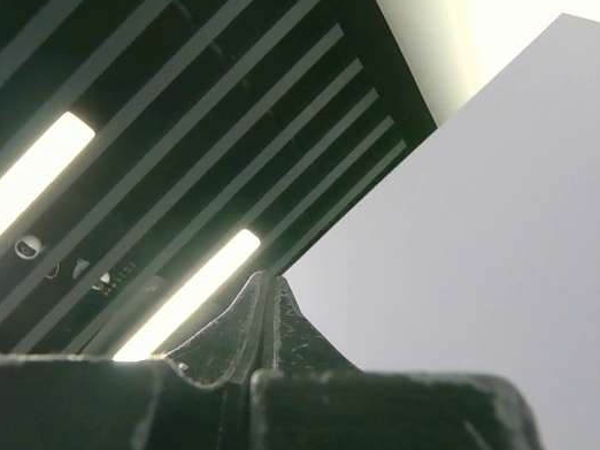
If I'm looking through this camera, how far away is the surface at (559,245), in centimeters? About 57 centimeters
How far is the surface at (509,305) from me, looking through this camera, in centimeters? About 56 centimeters
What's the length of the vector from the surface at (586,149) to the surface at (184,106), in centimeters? About 115 centimeters
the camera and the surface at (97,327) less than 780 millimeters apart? No
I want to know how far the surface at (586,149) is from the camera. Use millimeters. About 620 millimeters
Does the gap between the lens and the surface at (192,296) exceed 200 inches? No
